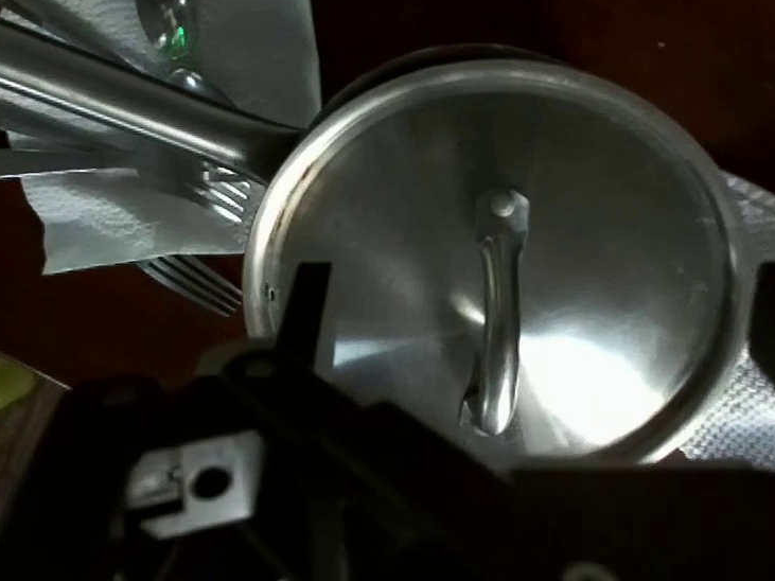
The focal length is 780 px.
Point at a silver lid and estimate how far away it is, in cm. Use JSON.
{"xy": [555, 241], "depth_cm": 27.9}
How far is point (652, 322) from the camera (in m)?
0.29
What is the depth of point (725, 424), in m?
0.36
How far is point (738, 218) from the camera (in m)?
0.28
